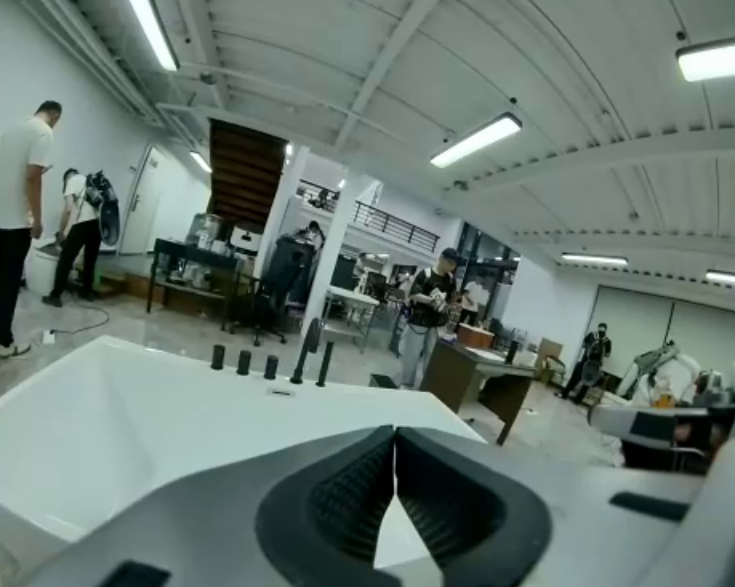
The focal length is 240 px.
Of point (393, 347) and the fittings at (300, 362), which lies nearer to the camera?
Should be the fittings at (300, 362).
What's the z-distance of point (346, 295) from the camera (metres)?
Roughly 3.431 metres from the viewpoint.
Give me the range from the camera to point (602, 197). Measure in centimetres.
208.4 centimetres or so.
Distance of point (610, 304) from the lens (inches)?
Depth: 148.4 inches.
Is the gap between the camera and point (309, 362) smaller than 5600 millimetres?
Yes
